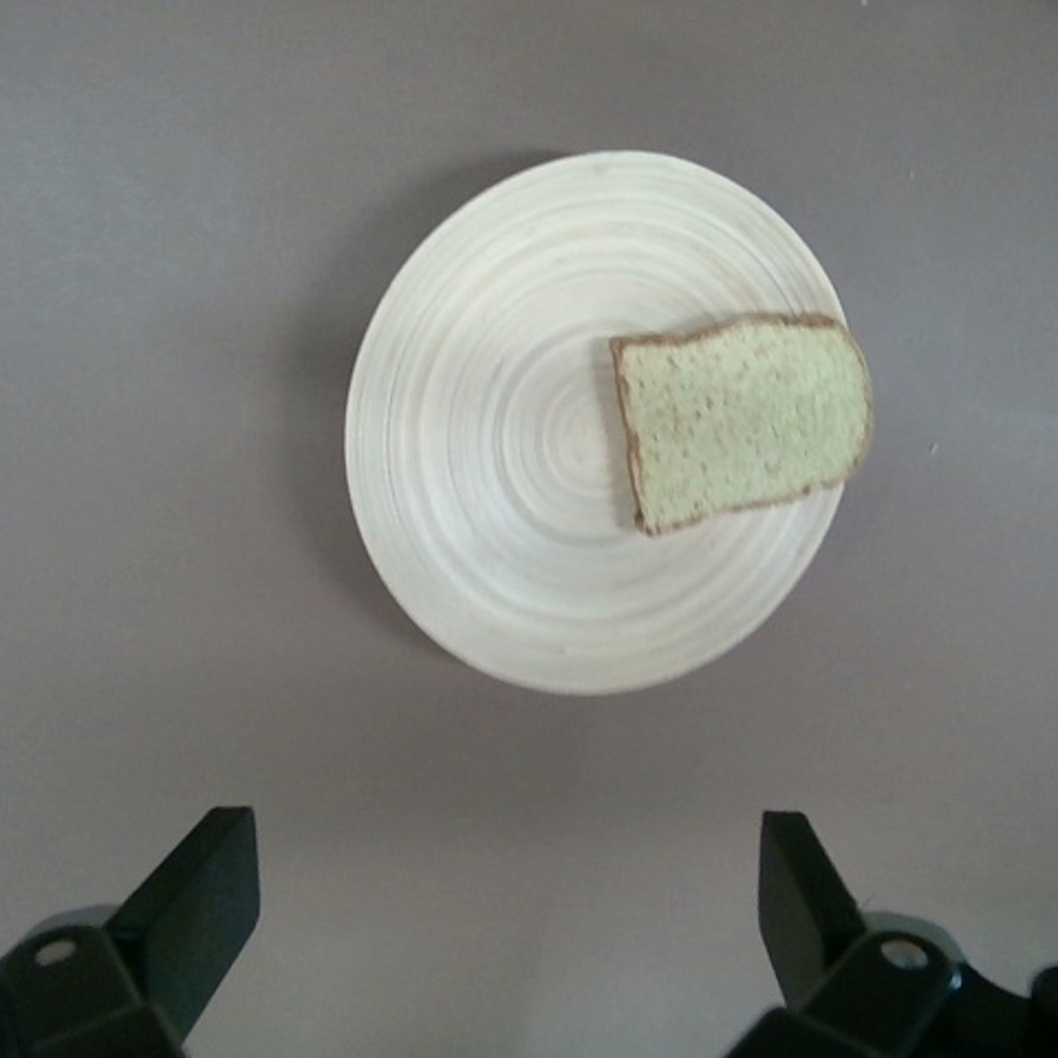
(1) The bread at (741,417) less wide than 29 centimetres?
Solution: Yes
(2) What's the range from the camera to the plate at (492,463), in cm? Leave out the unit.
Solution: 48.9
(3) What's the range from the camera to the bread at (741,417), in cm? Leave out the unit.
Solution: 49.7
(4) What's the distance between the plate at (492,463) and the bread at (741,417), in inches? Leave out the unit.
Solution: 5.8
